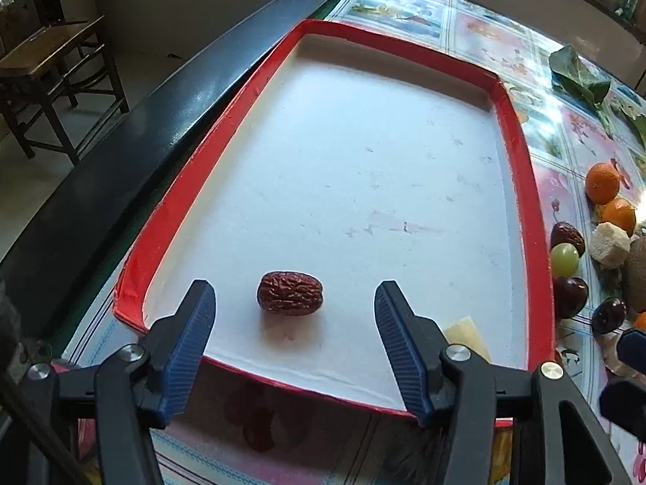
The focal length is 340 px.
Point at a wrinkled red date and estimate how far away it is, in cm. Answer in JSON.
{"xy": [291, 293], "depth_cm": 13.9}
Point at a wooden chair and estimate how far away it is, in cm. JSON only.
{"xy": [41, 48], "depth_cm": 85.5}
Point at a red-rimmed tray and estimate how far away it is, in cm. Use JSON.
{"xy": [516, 135], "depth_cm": 21.5}
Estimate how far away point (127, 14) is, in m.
1.407
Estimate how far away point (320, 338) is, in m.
0.144
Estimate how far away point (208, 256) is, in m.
0.165
